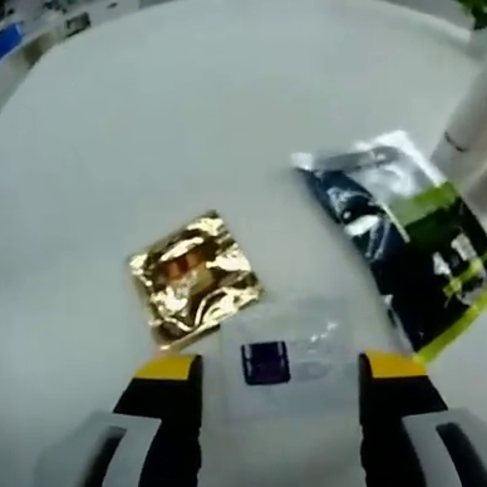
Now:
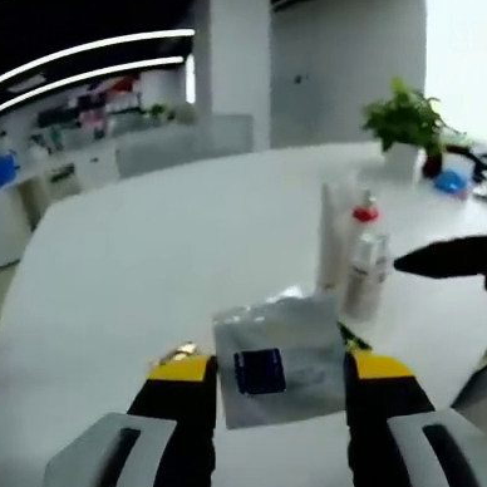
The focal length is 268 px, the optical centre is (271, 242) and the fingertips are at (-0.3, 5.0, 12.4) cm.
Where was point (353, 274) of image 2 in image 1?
out of view
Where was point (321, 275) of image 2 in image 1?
[456, 132]
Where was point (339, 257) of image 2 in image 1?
out of view
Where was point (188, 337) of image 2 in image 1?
[213, 207]
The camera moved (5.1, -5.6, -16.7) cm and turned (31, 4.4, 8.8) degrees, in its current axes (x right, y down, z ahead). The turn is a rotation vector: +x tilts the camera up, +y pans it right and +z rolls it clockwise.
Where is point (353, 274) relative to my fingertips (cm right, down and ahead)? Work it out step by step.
Match in image 1: out of view, so can't triangulate
Estimated depth ≈ 31.8 cm
Right of the camera ≈ 10.1 cm
Down from the camera ≈ 3.9 cm
From the fingertips = (right, down, depth) − fingertips = (10.1, 3.9, 31.8) − (-0.3, 5.0, 12.4) = (10.4, -1.1, 19.4) cm
Is that point where the fingertips would close? no
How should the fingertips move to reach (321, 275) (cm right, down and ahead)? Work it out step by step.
Match in image 1: (456, 132)
Lens distortion: too large to triangulate
Estimated depth ≈ 35.4 cm
Right of the camera ≈ 6.7 cm
Down from the camera ≈ 4.5 cm
From the fingertips = (right, down, depth) − fingertips = (6.7, 4.5, 35.4) − (-0.3, 5.0, 12.4) = (7.0, -0.5, 23.0) cm
Is that point where the fingertips would close? no
